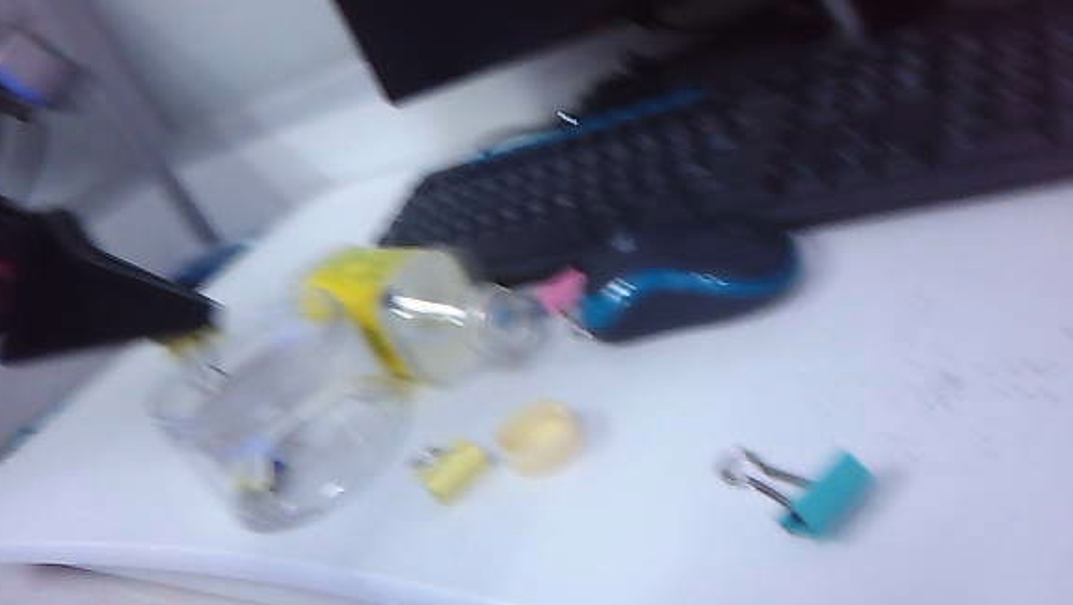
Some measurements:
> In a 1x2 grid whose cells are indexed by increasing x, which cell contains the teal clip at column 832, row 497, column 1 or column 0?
Column 1.
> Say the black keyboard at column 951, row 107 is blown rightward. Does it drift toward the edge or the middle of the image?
The edge.
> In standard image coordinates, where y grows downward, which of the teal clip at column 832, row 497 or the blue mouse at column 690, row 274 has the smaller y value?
The blue mouse.
